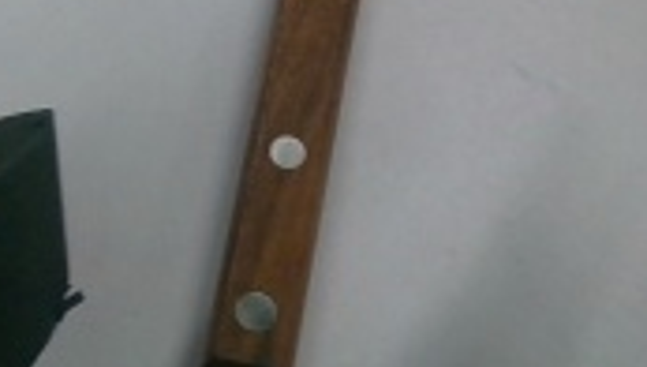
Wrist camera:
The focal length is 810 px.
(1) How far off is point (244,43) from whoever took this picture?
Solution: 15.9 centimetres
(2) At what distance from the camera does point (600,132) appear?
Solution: 15.7 centimetres
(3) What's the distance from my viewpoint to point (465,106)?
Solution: 15.7 centimetres
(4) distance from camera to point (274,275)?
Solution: 12.6 centimetres
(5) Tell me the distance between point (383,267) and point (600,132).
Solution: 5.2 centimetres
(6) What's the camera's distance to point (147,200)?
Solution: 14.2 centimetres
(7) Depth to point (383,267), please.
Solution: 14.0 centimetres
